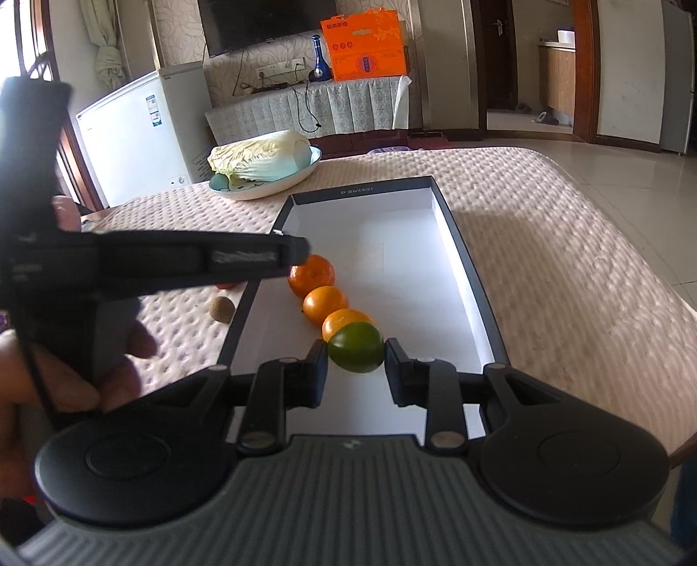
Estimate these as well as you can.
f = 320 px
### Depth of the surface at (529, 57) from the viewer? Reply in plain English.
Depth: 2.443 metres.

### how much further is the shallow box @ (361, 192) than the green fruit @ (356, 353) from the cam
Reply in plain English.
Something like 0.243 metres.

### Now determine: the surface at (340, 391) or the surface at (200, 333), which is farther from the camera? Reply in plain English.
It's the surface at (200, 333).

